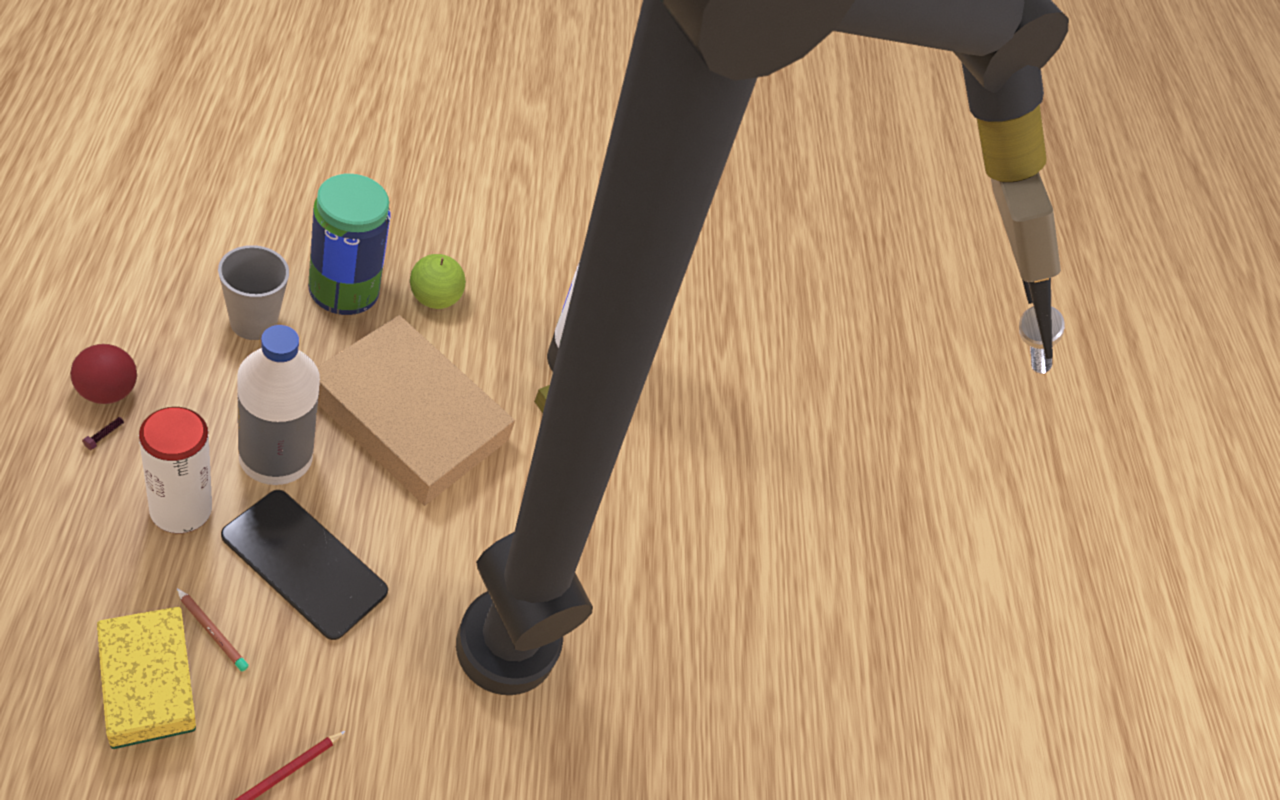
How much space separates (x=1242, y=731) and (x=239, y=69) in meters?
1.391

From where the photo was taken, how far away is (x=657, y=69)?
17.57 inches

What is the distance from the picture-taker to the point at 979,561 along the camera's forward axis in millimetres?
1238

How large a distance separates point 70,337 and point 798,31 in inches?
35.72

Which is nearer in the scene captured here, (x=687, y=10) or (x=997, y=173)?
(x=687, y=10)

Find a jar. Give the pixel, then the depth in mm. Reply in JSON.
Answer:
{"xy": [348, 243], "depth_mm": 1091}

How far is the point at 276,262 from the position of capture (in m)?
1.110

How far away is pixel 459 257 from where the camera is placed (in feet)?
4.198

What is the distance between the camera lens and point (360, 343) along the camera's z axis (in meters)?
1.124

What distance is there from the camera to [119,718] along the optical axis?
2.834 ft

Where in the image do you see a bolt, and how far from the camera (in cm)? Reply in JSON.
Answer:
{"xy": [1035, 340], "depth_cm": 97.1}

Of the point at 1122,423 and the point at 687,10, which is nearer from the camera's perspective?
the point at 687,10

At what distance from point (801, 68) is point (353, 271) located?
0.869 metres

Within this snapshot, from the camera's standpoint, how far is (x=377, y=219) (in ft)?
3.563

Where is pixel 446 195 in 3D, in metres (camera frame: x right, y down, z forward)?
(-0.233, -0.247, 1.330)

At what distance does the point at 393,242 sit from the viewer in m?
1.265

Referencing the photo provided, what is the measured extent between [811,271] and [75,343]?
86.1 cm

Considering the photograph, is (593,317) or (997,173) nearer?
(593,317)

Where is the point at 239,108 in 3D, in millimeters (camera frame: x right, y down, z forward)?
(-478, -348, 1317)
